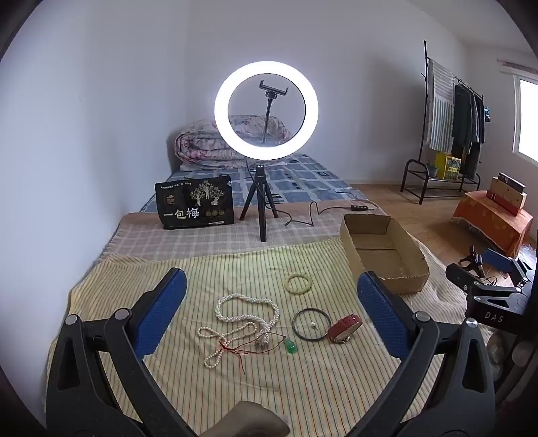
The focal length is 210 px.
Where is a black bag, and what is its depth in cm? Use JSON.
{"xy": [187, 202], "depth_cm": 57.9}
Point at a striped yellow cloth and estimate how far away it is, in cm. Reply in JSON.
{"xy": [325, 386], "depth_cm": 21.4}
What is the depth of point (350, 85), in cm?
154.2
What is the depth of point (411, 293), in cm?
35.3
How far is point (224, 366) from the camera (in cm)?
24.6
